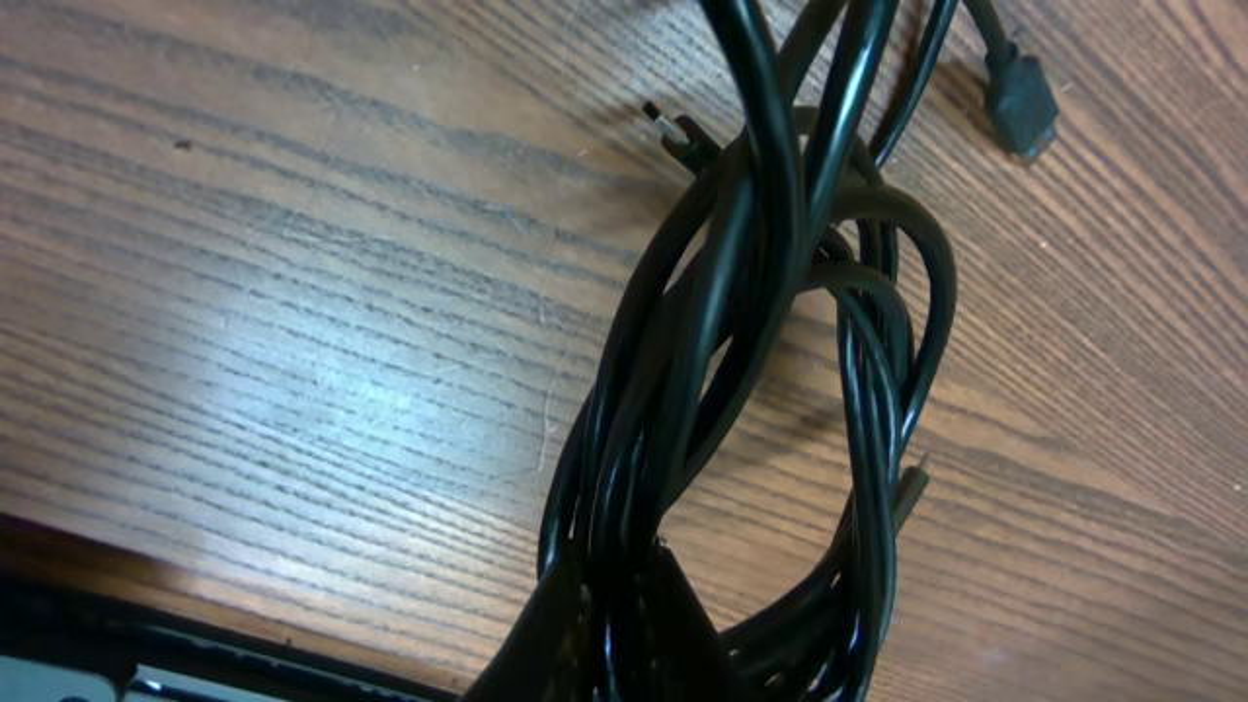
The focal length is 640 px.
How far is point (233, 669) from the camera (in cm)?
21.1
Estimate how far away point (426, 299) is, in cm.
17.6
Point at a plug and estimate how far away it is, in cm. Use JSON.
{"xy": [1020, 96], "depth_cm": 16.8}
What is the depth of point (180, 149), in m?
0.152
